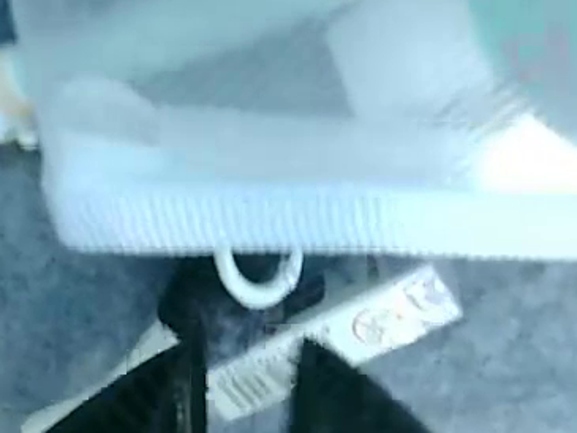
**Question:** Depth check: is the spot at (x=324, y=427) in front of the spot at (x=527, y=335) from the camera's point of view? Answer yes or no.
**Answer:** yes

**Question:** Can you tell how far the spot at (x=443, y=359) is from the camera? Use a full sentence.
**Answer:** The spot at (x=443, y=359) is at a depth of 6.7 in.

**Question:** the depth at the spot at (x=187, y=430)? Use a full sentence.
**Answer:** From where the picture was taken, the spot at (x=187, y=430) is about 4.5 in away.

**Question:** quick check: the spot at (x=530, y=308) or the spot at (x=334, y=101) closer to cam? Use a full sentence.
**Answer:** Between the spot at (x=530, y=308) and the spot at (x=334, y=101), the lens is nearest to the spot at (x=334, y=101).

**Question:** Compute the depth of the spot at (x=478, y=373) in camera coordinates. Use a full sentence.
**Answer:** From the viewpoint of this photo, the spot at (x=478, y=373) is 6.8 in away.

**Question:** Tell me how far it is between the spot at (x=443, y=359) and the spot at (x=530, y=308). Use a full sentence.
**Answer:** The distance separating the spot at (x=443, y=359) and the spot at (x=530, y=308) is roughly 0.9 in.

